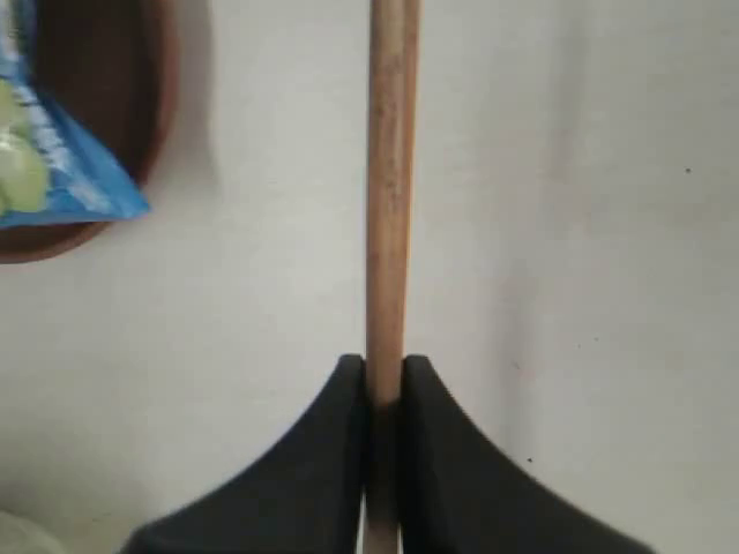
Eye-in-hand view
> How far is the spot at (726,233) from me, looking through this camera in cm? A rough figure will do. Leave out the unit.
17
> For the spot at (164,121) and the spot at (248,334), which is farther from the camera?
spot at (248,334)
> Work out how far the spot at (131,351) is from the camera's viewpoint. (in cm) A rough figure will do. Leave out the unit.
23
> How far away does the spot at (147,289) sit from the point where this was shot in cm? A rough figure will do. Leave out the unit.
22
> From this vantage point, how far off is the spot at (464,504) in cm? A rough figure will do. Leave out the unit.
7
